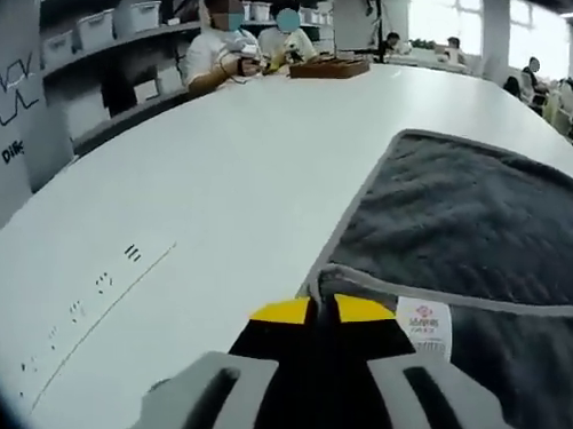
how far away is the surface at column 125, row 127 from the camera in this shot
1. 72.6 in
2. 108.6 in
1
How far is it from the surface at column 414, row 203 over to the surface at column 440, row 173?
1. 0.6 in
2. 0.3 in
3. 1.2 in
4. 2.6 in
4
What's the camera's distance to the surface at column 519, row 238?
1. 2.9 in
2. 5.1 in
2
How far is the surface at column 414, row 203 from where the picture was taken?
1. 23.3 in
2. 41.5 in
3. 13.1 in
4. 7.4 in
4
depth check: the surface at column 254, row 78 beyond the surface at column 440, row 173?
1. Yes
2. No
1
